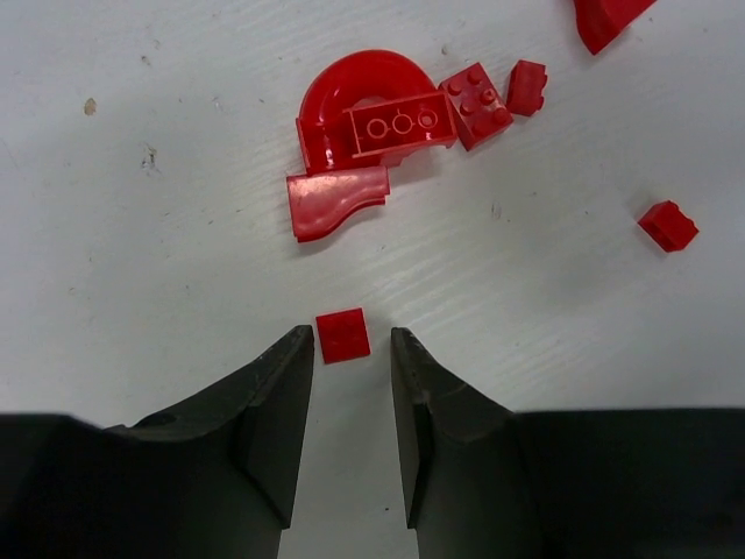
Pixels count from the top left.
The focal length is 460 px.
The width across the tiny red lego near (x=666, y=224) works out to 1.7 centimeters.
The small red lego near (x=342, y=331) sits 15.3 centimeters from the camera.
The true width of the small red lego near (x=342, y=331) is 1.6 centimeters.
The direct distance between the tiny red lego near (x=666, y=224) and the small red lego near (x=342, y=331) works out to 11.9 centimeters.
